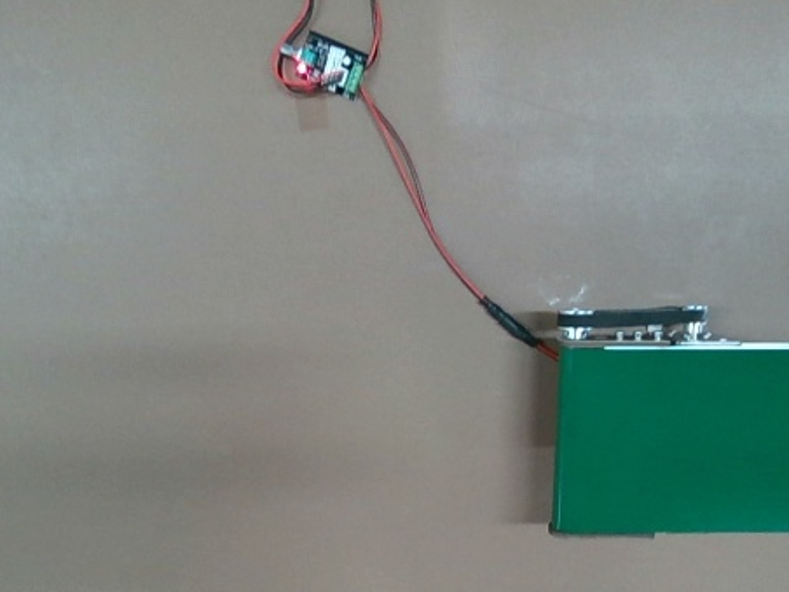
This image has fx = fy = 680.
Operator: need width of the small circuit board @ <332, 63>
Measure in cm.
Robot: Around 3.3 cm across.
Operator: Actual length of the small circuit board @ <332, 63>, please. Measure in cm.
Robot: Looks like 5.0 cm.
